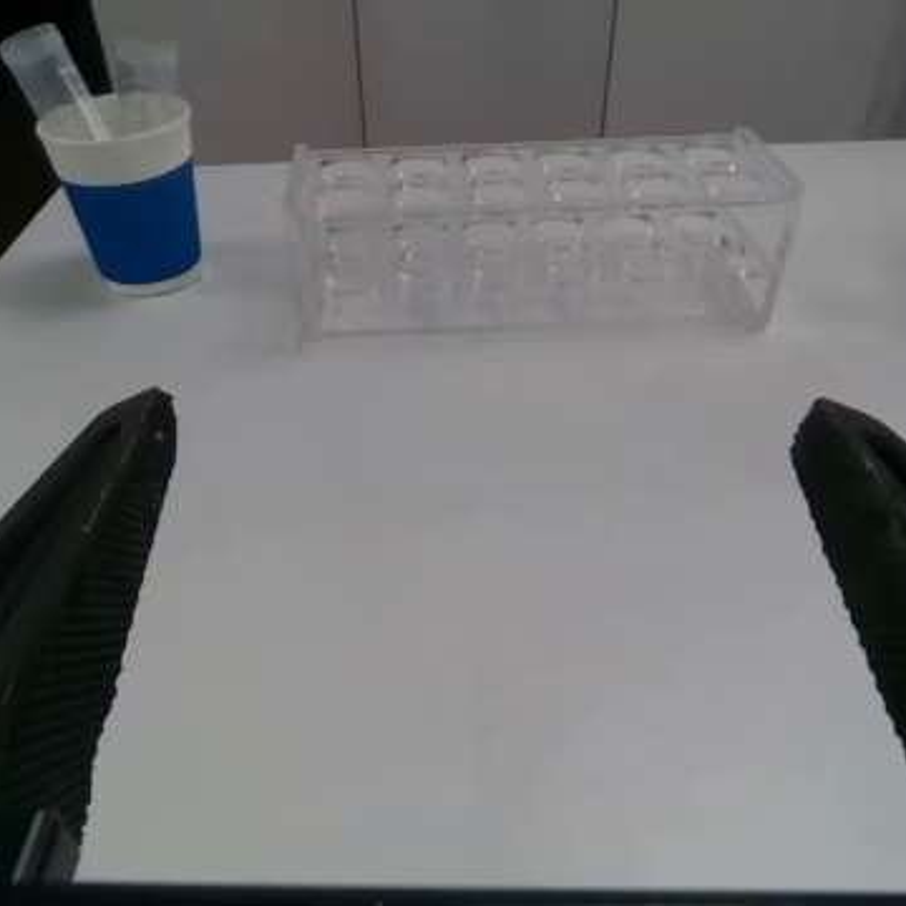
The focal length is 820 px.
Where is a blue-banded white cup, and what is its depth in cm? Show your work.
Pixel: (124, 174)
Opposite edges: (69, 200), (194, 190)
Size in the image = √((194 - 69)² + (200 - 190)²) = 125 px
True size ≈ 6.4 cm
Depth = focal length × true size / size in the image = 820 × 6.4 / 125 = 42.0 cm
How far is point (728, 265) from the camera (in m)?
0.396
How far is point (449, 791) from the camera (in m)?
0.237
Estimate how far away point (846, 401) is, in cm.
36.3
